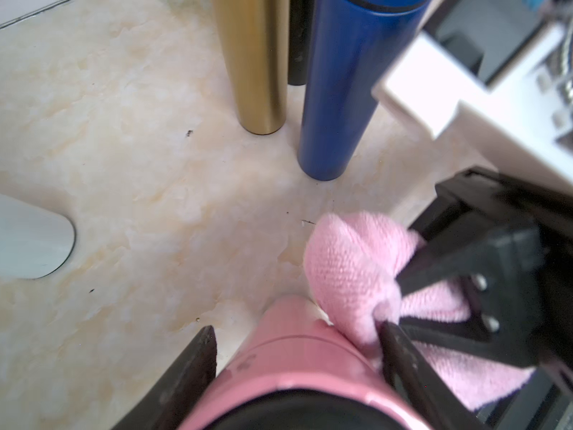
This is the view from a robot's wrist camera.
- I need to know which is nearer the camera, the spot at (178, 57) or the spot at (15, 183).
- The spot at (15, 183).
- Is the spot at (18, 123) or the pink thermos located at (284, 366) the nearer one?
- The pink thermos located at (284, 366).
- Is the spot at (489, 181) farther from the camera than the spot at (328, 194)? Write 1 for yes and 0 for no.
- 0
